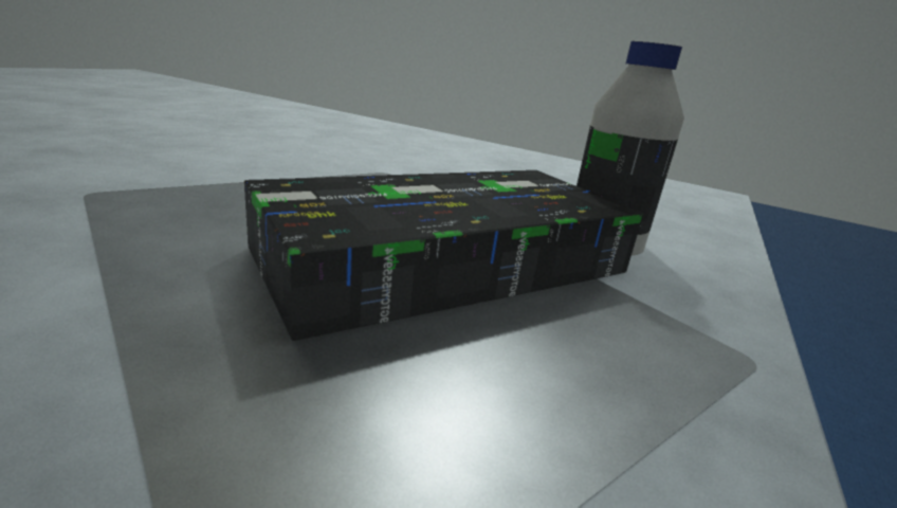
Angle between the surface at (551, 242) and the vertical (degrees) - 0 deg
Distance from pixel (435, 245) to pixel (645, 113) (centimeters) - 16.4 cm
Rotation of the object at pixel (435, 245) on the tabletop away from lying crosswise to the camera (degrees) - 31 deg
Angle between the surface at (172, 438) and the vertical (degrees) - 90 deg
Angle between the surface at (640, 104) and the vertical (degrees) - 30 deg
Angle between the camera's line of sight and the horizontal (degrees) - 24 deg
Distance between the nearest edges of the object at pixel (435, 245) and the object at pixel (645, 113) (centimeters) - 0.5 cm
